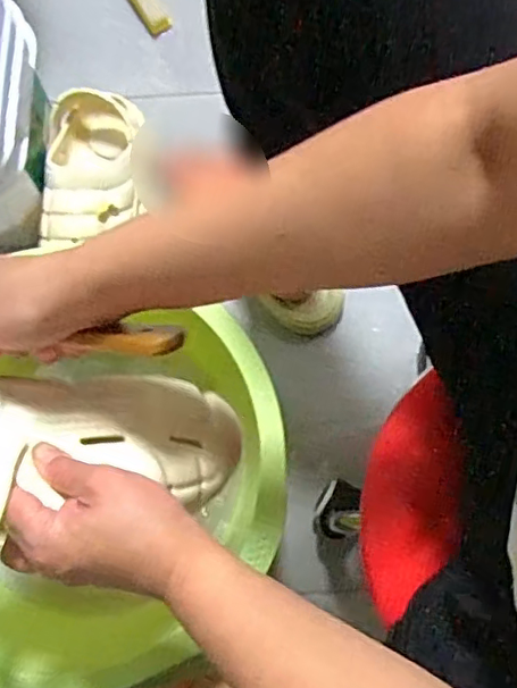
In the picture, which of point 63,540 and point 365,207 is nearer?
point 365,207

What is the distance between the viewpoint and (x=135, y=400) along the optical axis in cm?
44.0

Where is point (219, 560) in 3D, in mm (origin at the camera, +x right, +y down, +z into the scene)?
(-20, 117, 342)

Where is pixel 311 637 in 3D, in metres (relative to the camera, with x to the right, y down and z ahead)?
(0.027, 0.146, 0.312)

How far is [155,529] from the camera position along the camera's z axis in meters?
0.345

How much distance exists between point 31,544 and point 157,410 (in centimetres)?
12.7

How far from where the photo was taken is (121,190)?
698 mm

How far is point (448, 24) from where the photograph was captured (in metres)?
0.398

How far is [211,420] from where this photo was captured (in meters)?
0.463

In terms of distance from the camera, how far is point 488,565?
15.42 inches

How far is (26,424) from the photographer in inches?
15.74

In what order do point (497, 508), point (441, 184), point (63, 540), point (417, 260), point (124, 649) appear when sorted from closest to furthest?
point (441, 184), point (417, 260), point (63, 540), point (497, 508), point (124, 649)

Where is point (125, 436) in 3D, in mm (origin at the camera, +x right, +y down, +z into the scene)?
(-87, 62, 423)

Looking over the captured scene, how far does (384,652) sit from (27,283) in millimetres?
265

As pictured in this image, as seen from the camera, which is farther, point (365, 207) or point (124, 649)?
point (124, 649)

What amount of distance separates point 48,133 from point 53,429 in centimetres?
44.4

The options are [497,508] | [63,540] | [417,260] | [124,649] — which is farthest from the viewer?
[124,649]

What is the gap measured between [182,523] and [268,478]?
0.665ft

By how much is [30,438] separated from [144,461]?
0.240 feet

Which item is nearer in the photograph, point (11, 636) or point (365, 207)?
point (365, 207)

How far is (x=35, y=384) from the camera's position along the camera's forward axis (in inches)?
16.40

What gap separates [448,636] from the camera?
0.389 metres

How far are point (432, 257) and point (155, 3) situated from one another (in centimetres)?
68.8
